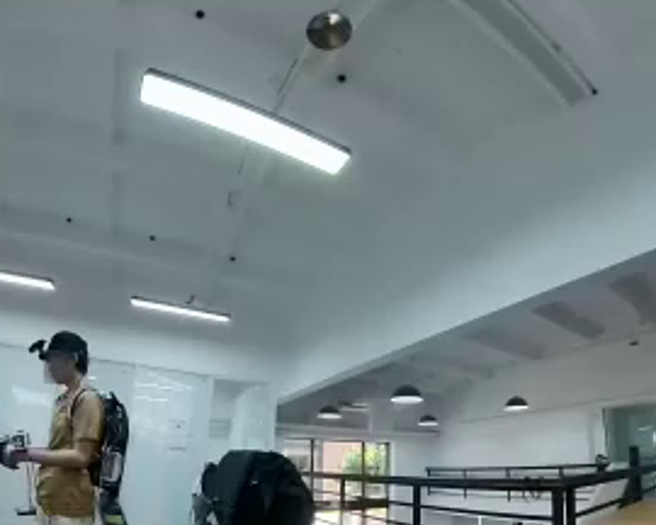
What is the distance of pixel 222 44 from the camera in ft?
7.166

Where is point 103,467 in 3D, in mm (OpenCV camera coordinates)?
(-1027, 833, 1326)

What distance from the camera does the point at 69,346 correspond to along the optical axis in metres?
1.508

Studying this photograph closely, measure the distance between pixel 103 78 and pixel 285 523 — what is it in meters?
3.010

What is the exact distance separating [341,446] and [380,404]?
2.179 feet

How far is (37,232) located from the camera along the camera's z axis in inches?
144.95

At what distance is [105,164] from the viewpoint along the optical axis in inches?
120.94

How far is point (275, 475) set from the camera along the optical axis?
132.0cm

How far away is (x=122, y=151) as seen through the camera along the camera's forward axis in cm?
298.8

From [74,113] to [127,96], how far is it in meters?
0.483

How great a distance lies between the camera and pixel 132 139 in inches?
114.27

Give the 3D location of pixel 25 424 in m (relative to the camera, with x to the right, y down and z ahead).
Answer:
(-3.338, 1.486, 3.146)

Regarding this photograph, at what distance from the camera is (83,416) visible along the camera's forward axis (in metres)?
1.346

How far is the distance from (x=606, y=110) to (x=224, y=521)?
2878mm

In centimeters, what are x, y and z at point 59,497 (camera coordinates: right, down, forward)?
(-118.6, 89.6, 117.1)

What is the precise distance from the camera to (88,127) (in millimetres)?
2763
